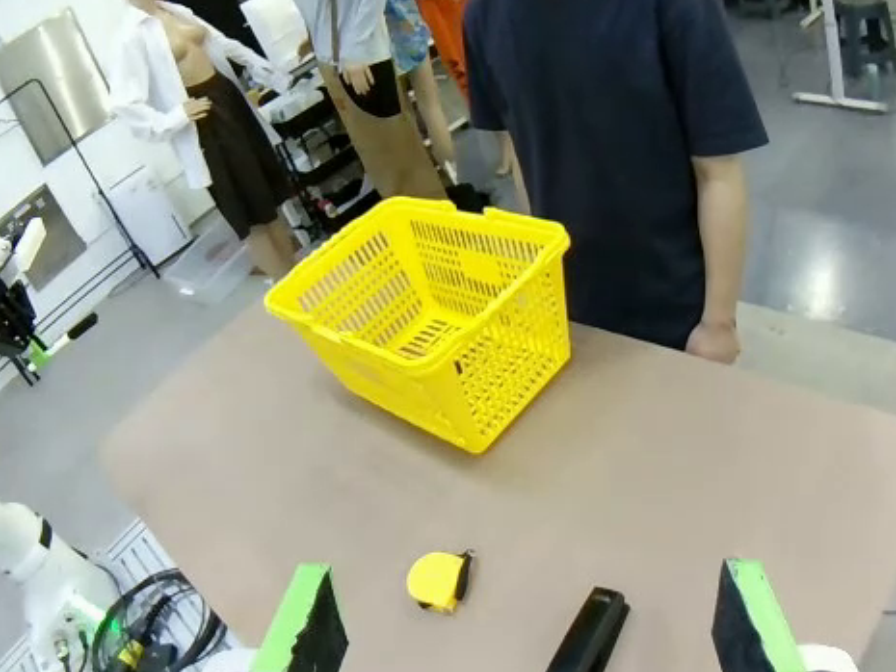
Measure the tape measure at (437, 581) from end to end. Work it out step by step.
True size: about 6.2 cm
Endpoints: (433, 609), (442, 552)
Size in the image = sqrt((442 - 433)^2 + (609 - 552)^2) = 58 px
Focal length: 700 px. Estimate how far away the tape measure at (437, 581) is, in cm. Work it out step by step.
Distance from the camera = focal length * true size / size in the image = 700 * 6.2 / 58 = 74.8 cm
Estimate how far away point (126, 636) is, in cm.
101.4
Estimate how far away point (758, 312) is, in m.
2.088
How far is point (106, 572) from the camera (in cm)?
116.0
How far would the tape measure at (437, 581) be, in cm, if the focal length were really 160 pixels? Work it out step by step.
Distance from the camera = focal length * true size / size in the image = 160 * 6.2 / 58 = 17.1 cm
